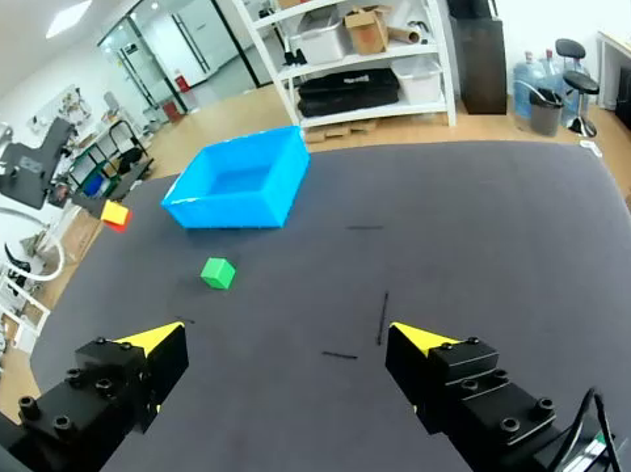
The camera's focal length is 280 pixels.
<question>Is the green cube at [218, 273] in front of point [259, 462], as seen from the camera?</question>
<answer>no</answer>
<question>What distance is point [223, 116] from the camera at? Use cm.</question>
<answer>302.0 centimeters</answer>
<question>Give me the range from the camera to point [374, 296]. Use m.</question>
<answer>0.285 meters</answer>
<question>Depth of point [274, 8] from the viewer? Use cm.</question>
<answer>131.6 centimeters</answer>
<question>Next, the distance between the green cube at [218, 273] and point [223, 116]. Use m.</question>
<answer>3.223 meters</answer>
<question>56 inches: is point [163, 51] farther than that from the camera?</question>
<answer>yes</answer>
